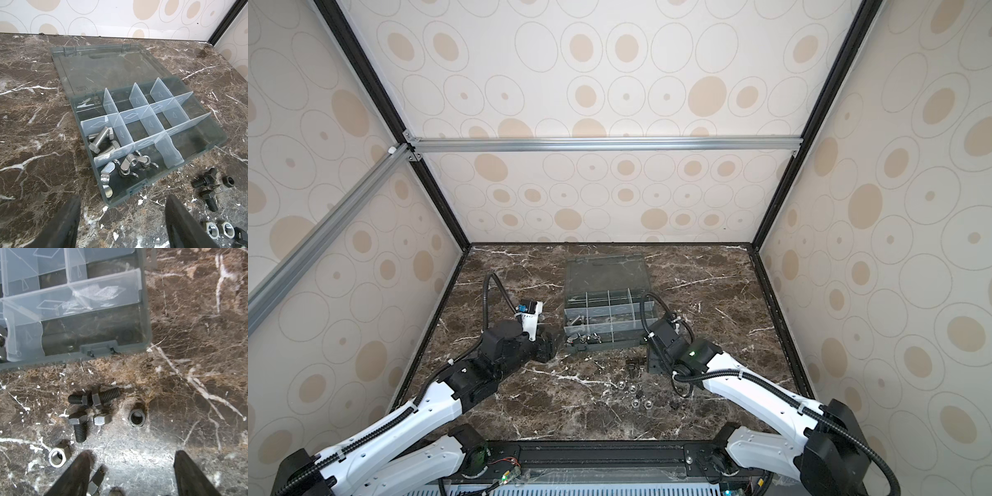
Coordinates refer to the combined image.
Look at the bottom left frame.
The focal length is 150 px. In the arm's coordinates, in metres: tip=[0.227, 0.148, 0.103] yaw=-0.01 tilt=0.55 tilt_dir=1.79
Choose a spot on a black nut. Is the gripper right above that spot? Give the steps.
Black nut: pixel (136, 418)
Going straight down, the gripper lands at: (142, 426)
Offset right in the image ≈ -0.007 m
Offset up in the image ≈ 0.008 m
Image right, in the arm's axes = (cos(yaw), sin(yaw)) = (cos(-0.01), sin(-0.01)) = (1.000, -0.010)
Image up, in the arm's axes = (-sin(yaw), cos(yaw)) = (0.010, 1.000)
Move = offset right × image right + offset up × image up = -0.007 × (1.000, -0.010) + 0.008 × (0.010, 1.000) = (-0.007, 0.008) m
New position = tip + move = (0.227, 0.148) + (-0.007, 0.008) = (0.220, 0.156) m
Length of the move = √((-0.007)² + 0.008²) = 0.011 m
Lined up (within 0.02 m)? 0.011 < 0.02, so yes
